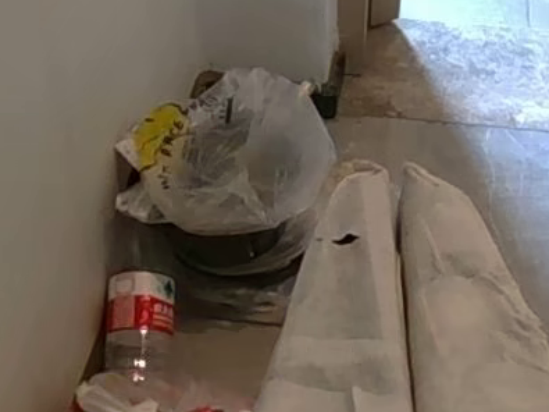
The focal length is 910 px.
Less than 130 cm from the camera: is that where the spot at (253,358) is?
Yep.
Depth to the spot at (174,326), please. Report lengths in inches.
Roughly 34.5 in.
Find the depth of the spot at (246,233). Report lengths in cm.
Roughly 80.8 cm.
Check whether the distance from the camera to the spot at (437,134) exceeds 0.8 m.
Yep.
